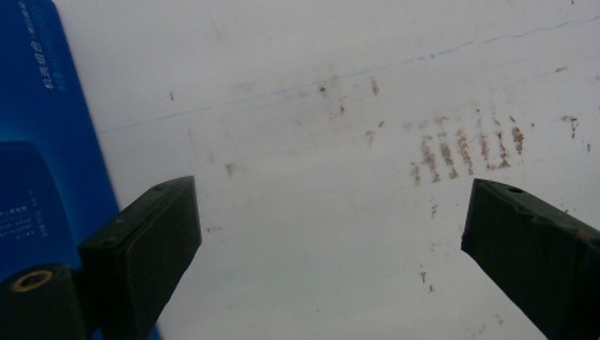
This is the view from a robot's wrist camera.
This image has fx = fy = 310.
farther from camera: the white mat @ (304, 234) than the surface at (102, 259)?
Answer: Yes
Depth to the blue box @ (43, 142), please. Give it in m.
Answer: It's about 0.15 m away.
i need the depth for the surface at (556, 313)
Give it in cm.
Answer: Roughly 6 cm.
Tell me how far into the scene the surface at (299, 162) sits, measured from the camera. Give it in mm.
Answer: 195 mm, roughly.
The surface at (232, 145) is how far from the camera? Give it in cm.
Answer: The depth is 19 cm.
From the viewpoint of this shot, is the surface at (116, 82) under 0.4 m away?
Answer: Yes
